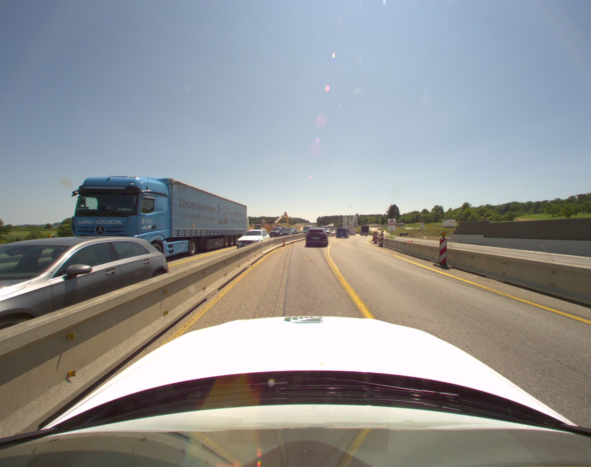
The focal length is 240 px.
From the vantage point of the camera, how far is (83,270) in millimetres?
3567

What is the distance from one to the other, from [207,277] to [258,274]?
8.35 feet

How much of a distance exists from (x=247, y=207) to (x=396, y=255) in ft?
53.3

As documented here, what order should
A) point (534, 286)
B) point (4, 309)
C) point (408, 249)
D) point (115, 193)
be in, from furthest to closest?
point (408, 249) > point (115, 193) > point (534, 286) > point (4, 309)

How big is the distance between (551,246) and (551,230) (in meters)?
2.47

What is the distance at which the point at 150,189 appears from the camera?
10.0m

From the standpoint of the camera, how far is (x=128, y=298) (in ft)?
9.43

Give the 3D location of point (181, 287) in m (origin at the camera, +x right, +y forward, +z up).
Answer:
(-2.00, 4.27, -0.94)

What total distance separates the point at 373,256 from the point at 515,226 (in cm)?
4470

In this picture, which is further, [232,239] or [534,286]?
[232,239]

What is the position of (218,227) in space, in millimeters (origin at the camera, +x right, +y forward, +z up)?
(-5674, 17585, 447)

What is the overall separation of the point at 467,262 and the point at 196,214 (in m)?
13.8

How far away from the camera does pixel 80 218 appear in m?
9.34

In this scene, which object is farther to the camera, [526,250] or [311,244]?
[526,250]

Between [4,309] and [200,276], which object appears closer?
[4,309]

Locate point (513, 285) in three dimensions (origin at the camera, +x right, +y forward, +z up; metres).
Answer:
(6.14, 6.61, -1.45)

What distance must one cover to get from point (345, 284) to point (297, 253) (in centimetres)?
797

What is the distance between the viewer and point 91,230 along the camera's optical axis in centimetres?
924

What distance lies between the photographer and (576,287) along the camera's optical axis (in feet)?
16.7

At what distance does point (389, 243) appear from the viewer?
66.4ft

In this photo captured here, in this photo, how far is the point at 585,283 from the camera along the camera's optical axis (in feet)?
16.2

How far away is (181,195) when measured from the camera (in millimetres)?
12810

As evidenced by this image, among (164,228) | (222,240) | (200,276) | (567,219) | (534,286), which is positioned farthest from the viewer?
(567,219)
